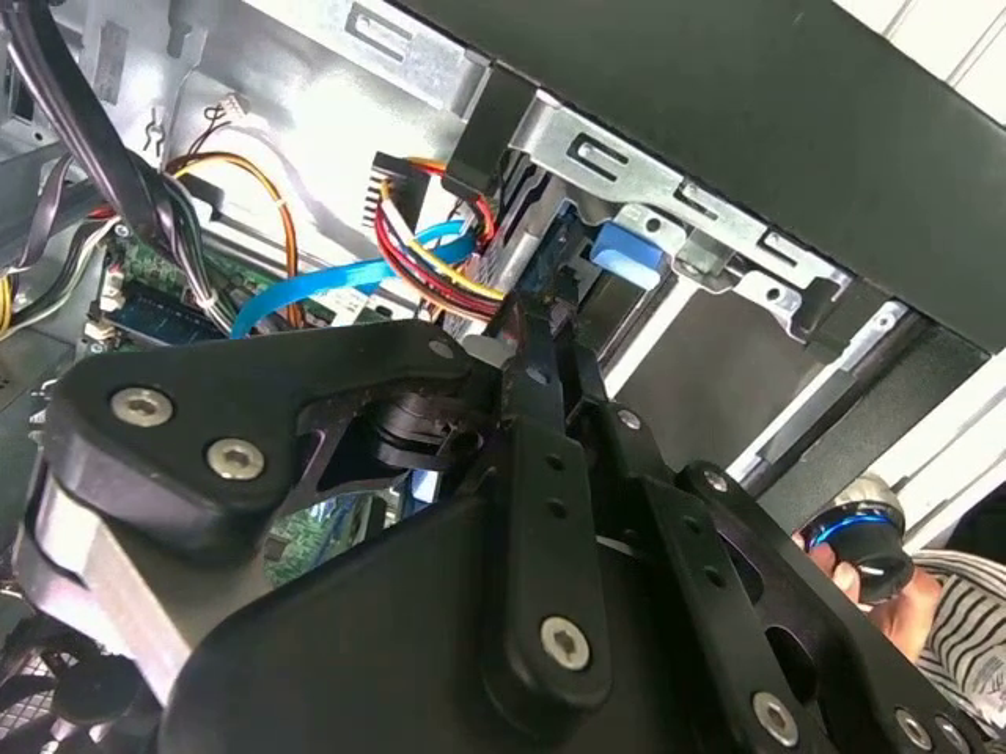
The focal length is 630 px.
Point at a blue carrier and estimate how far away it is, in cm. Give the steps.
Position in the image: (629, 252)
Opposite edges: (594, 238), (659, 273)
Size in the image = √((659 - 594)² + (273 - 238)²) = 74 px
Physical size ≈ 1.7 cm
Distance from the camera = focal length × physical size / size in the image = 630 × 1.7 / 74 = 14.5 cm
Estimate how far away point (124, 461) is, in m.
0.063
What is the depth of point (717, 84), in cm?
11.2
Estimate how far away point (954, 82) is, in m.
0.273
